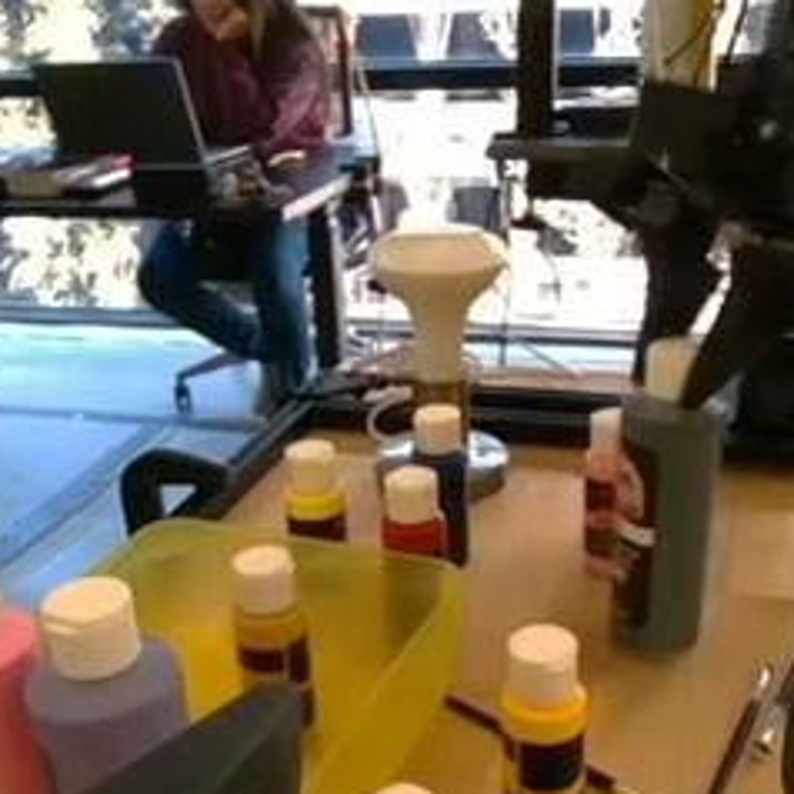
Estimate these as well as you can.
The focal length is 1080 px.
1. Right or left? Which way must the grey bottle at (672, 435) be moved for it to appear horizontally centred in the photo?
(1) right
(2) left
2
2. Is the grey bottle at (672, 435) narrow enough for gripper fingers that max out at 3 centimetres?
(1) No
(2) Yes
1
3. relative to the small red paint bottle at (412, 532), is the grey bottle at (672, 435) left or right in the picture?
(1) right
(2) left
1
